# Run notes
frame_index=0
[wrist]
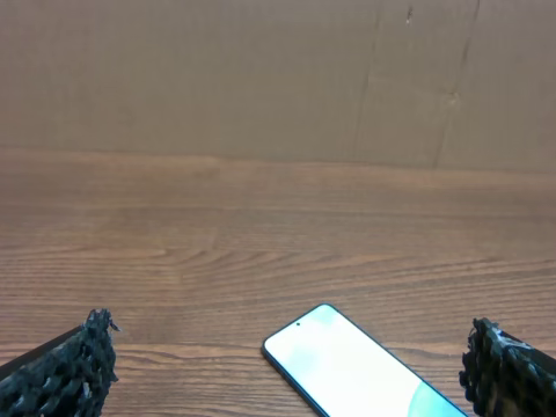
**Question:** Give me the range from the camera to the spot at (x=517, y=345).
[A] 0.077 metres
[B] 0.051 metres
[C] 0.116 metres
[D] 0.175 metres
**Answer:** A

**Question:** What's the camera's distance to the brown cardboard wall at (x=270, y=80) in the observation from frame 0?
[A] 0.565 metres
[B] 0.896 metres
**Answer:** A

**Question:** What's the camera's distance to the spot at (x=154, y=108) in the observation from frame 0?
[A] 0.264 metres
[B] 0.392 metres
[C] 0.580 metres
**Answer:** C

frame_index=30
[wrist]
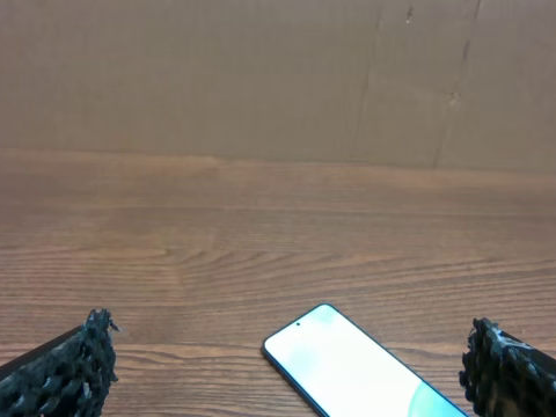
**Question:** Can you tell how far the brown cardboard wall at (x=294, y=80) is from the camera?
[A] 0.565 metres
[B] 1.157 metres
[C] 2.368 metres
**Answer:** A

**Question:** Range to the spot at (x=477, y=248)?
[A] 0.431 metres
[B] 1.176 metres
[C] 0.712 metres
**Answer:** A

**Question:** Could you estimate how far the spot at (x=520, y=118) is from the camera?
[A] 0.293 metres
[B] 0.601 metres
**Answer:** B

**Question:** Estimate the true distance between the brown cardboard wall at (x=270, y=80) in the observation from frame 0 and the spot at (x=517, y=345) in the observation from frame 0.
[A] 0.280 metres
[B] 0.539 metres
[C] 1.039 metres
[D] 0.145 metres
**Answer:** B

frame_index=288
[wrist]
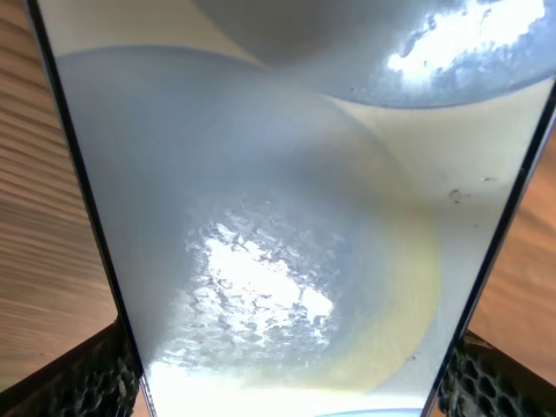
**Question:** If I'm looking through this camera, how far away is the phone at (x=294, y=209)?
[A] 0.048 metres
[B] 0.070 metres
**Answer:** B

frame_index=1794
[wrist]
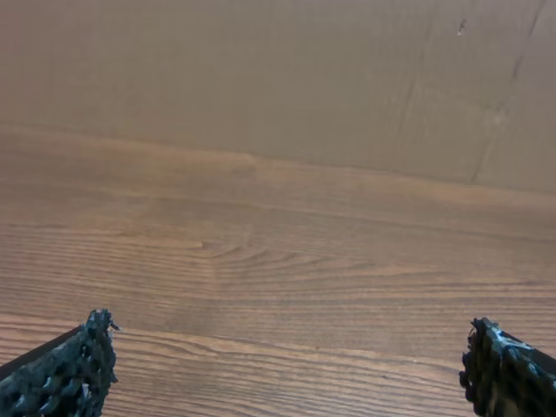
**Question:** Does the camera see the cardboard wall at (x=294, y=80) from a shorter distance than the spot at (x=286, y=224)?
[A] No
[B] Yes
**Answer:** A

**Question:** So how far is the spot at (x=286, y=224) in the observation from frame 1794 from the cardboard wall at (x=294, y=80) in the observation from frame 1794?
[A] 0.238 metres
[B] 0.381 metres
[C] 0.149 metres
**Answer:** A

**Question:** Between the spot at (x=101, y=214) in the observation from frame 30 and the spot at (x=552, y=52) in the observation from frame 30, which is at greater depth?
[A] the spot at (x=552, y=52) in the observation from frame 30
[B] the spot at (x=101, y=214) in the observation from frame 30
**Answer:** A

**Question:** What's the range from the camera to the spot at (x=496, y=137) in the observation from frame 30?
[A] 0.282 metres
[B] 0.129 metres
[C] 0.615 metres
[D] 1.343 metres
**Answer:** C

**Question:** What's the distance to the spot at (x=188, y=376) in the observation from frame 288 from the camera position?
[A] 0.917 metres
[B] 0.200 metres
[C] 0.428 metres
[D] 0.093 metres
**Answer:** D

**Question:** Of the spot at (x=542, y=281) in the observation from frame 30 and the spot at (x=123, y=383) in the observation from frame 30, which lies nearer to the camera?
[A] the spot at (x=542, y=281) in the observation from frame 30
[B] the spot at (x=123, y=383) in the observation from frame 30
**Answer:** B

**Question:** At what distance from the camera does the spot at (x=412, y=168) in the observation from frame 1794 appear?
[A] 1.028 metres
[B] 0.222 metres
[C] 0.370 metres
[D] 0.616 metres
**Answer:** D

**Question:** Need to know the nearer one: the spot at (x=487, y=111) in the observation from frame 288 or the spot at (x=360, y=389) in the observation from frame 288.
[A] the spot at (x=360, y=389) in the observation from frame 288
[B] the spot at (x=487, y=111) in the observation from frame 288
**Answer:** B

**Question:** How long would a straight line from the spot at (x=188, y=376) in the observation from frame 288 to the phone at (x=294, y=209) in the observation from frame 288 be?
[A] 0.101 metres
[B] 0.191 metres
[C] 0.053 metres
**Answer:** C

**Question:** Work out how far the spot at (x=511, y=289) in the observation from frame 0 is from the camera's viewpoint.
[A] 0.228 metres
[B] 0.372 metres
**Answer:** B

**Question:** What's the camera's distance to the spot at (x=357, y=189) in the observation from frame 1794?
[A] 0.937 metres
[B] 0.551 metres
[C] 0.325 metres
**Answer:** B

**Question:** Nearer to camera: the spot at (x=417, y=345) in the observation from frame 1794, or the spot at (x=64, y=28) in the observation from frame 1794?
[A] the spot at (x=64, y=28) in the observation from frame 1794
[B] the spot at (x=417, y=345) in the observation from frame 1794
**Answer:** B

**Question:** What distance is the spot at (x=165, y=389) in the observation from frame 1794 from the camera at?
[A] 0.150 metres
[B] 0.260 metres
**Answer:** B

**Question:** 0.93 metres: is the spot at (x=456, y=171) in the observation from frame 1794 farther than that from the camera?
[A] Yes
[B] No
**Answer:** B

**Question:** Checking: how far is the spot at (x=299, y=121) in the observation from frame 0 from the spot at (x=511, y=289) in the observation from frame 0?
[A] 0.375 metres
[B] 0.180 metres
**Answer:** A

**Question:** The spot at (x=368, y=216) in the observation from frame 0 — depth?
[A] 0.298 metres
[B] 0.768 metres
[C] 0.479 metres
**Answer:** C

